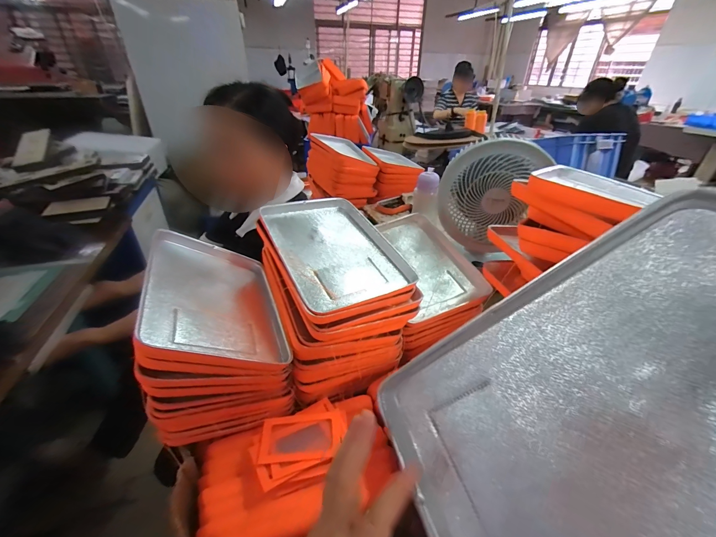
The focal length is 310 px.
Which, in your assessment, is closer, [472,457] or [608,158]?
[472,457]

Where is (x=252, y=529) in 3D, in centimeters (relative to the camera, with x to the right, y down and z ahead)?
(-12.2, 30.1, 35.9)

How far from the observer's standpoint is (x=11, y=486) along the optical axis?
33.58 inches

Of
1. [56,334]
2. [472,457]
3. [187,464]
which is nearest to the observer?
[472,457]

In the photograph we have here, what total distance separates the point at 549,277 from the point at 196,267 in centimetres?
48.0

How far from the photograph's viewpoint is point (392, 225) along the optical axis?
2.286 ft

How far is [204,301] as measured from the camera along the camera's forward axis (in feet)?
1.449

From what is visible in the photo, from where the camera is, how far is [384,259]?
52.6 cm

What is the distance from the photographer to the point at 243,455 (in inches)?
16.75

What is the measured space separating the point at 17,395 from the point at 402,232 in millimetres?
1182

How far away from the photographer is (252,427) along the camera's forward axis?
440 millimetres

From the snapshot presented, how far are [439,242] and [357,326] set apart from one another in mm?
311

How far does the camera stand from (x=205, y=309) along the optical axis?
42.9 cm

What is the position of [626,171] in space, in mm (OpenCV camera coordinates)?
(1583, -570, 1839)

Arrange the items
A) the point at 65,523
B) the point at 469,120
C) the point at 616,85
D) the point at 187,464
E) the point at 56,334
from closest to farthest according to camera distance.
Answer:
1. the point at 187,464
2. the point at 56,334
3. the point at 65,523
4. the point at 469,120
5. the point at 616,85

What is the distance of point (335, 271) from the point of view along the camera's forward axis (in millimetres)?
490

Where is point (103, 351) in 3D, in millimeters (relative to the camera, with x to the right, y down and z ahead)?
(-824, 270, 1009)

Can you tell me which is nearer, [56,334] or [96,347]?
[56,334]

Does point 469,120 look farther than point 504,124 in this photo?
No

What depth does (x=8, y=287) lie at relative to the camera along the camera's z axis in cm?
67.4

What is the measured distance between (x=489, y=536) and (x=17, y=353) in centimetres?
75.0

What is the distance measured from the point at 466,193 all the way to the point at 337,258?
0.302 metres

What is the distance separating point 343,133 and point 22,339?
1841mm
